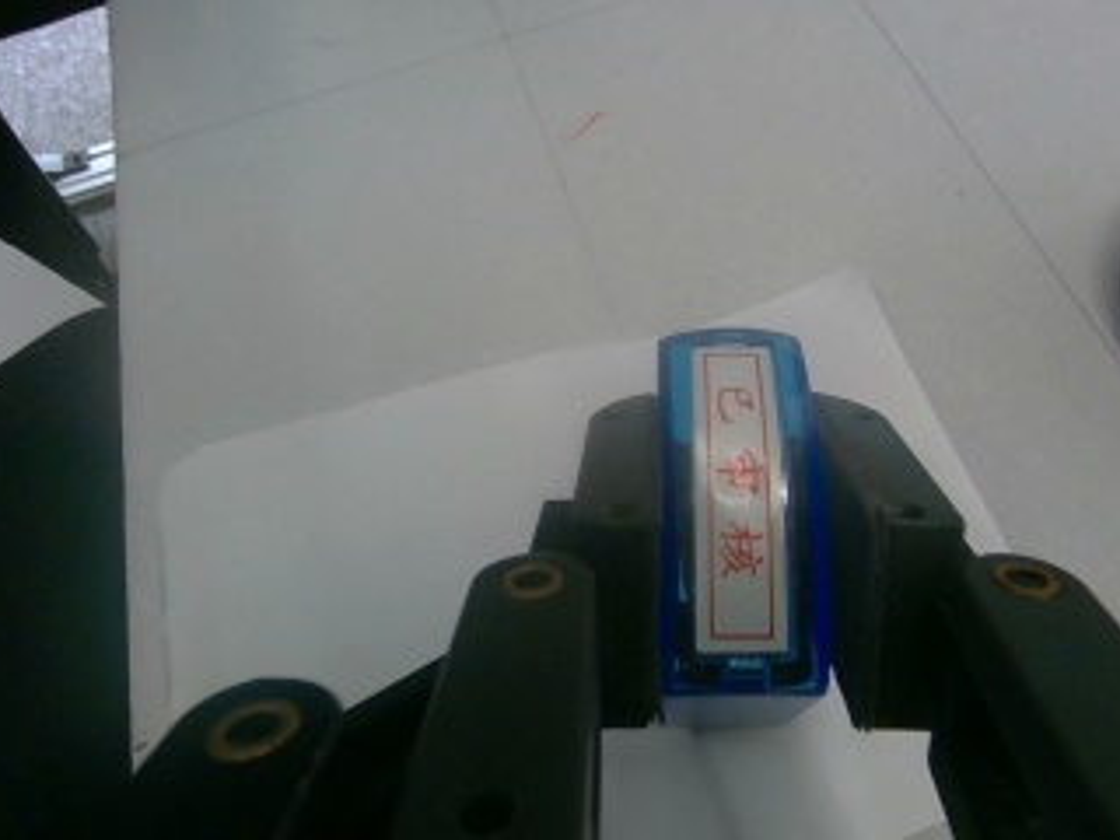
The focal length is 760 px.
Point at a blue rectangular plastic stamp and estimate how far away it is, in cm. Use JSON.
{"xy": [743, 610], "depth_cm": 8.7}
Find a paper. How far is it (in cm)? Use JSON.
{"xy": [337, 516], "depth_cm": 14.9}
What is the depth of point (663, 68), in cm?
19.6
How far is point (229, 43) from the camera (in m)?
0.211
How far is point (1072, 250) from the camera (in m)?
0.164
